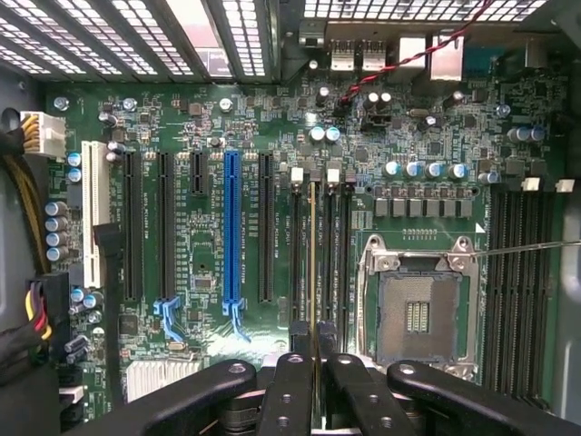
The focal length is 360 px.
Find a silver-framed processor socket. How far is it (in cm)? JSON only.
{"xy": [418, 304], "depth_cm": 22.5}
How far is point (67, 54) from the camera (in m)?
0.177
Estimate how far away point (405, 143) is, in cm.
22.0
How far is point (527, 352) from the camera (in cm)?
22.7
